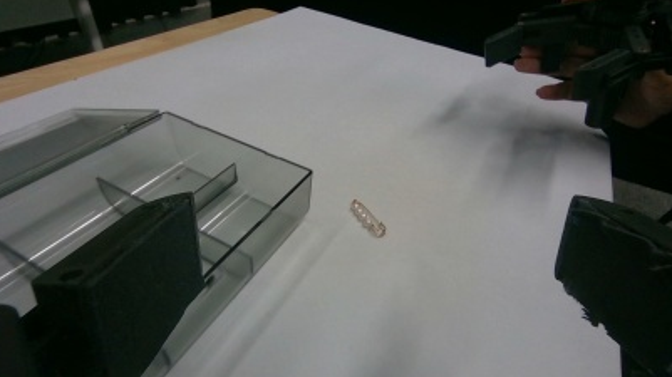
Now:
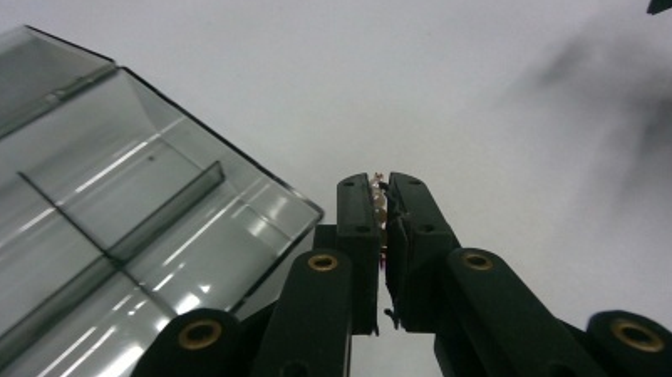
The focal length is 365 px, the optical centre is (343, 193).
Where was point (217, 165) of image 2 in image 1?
[233, 166]
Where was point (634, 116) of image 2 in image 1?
[505, 135]
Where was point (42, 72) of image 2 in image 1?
[88, 135]
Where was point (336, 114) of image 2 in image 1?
[305, 147]
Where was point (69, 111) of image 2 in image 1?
[130, 139]
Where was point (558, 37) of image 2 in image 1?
[449, 97]
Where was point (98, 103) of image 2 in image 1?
[147, 136]
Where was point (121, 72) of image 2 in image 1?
[164, 116]
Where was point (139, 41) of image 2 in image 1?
hidden
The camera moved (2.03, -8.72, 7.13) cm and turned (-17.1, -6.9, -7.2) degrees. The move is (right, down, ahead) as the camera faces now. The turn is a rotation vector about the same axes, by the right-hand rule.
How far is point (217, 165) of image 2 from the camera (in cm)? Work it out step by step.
Match in image 1: (233, 166)
Lens distortion: small
Without the rotation = (233, 166) rotated by (17.1, 6.9, 7.2) degrees = (285, 41)
Disparity in y = 41 - 165 = -124 px
Pixels from centre = 41 - 193 = -152 px
Depth = (focal length · move down - pixels from centre · move ahead) / disparity = (365 · (-8.72) - (-152) · 7.13) / (-124) = (-3182.8 - (-1083.76)) / (-124) = -2099.04 / (-124) = 16.9 cm
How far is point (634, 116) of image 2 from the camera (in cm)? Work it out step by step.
Match in image 1: (505, 135)
Lens distortion: small
Without the rotation = (505, 135) rotated by (17.1, 6.9, 7.2) degrees = (595, 34)
Disparity in y = 34 - 116 = -82 px
Pixels from centre = 34 - 193 = -159 px
Depth = (focal length · move down - pixels from centre · move ahead) / disparity = (365 · (-8.72) - (-159) · 7.13) / (-82) = (-3182.8 - (-1133.67)) / (-82) = -2049.13 / (-82) = 25.0 cm
